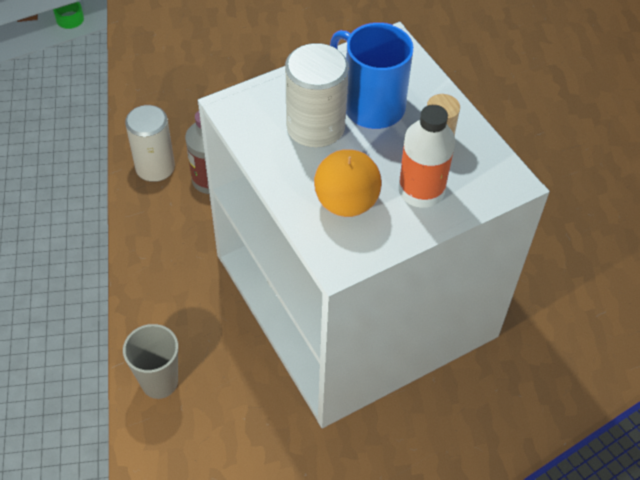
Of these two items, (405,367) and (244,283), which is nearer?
(405,367)

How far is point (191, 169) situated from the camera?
5.075 ft

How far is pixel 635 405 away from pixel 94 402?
1445 millimetres

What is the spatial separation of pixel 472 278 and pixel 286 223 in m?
0.268

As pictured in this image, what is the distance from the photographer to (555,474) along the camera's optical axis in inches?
50.74

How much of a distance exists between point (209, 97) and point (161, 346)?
0.368m

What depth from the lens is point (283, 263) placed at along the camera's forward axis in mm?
1277

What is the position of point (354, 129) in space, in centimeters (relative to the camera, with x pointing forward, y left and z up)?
(118.9, -4.3, 13.9)

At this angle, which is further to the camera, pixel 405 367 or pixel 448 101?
pixel 405 367

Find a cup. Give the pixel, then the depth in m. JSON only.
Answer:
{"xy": [153, 355], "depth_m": 1.361}

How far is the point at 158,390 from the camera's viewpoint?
4.369 ft

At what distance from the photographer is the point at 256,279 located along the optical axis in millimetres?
1465

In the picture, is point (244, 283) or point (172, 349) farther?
point (244, 283)

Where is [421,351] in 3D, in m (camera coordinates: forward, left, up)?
(1.314, -0.141, -0.155)

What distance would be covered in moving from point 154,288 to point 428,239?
0.539 meters

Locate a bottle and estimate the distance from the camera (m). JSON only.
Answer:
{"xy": [426, 158], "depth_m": 1.048}

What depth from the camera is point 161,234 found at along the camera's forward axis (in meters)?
1.526

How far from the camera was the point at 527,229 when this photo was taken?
3.898ft

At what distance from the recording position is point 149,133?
4.885 feet
